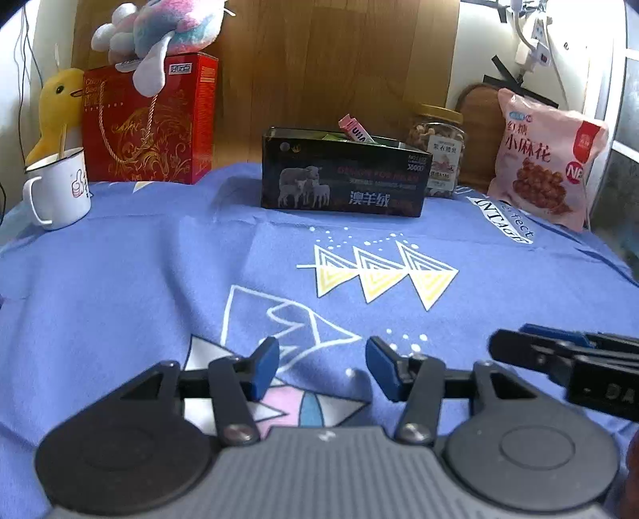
[INFO] which farther the spot at (x=389, y=102) or the spot at (x=254, y=343): The spot at (x=389, y=102)
[INFO] camera range to the spot at (x=191, y=284): 20.5 cm
[INFO] foreground pick, the spot at (x=542, y=324) vs the spot at (x=272, y=208): The spot at (x=542, y=324)
[INFO] 3D distance between the spot at (x=191, y=284) and the spot at (x=429, y=269): 20.4 cm
[INFO] range to the spot at (x=429, y=269): 26.5 cm
[INFO] 3D dist the spot at (x=254, y=343) to the spot at (x=542, y=324): 24.1 cm
[INFO] estimated depth of the spot at (x=234, y=286): 21.4 cm
